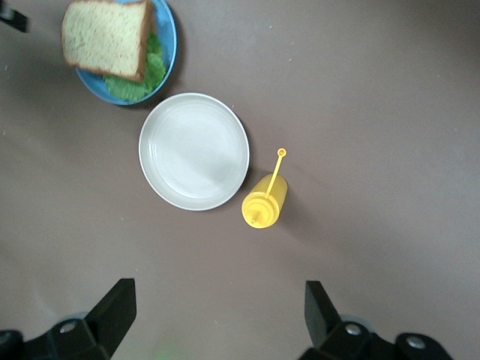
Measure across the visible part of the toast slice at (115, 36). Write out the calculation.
Actual size ≈ 13.9 cm
Edge pixels: (62, 28), (146, 41)
Size in pixels = sqrt((146 - 62)^2 + (41 - 28)^2) = 85 px
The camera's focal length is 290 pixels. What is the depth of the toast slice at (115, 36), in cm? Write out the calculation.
Distance = focal length * actual size / size in pixels = 290 * 13.9 / 85 = 47.4 cm
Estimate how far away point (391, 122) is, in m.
0.436
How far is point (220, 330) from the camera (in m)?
0.582
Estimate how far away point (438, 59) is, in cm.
40.7
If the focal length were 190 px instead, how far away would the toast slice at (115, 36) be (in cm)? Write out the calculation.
Distance = focal length * actual size / size in pixels = 190 * 13.9 / 85 = 31.1 cm
